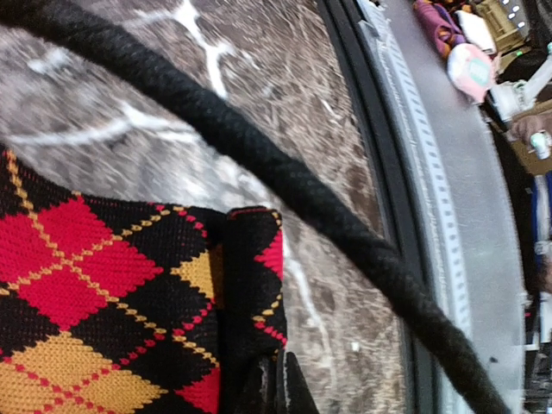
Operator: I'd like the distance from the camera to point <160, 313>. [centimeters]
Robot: Looks like 8 cm.
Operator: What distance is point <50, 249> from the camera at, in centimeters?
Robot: Roughly 7 cm from the viewpoint.
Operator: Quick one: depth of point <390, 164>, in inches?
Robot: Estimated at 8 in.
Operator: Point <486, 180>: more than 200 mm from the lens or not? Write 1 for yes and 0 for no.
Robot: 1
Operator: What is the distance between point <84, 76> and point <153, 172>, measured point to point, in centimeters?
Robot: Estimated: 5 cm.
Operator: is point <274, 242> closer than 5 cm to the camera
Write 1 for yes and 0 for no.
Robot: 0
